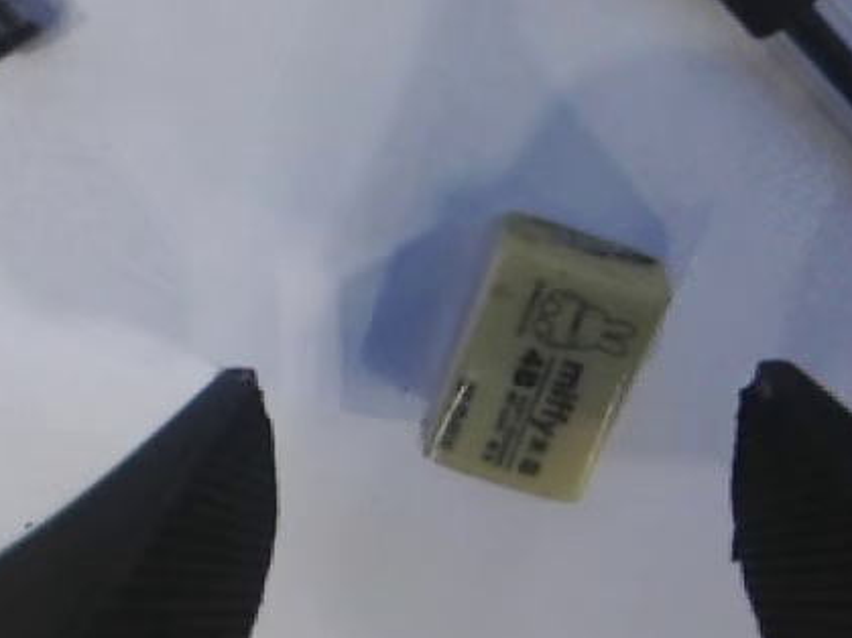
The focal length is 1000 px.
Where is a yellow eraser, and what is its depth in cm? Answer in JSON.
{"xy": [568, 309], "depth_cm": 12.0}
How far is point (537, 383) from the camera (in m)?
0.123
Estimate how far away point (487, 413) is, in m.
0.125
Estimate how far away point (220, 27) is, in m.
0.120
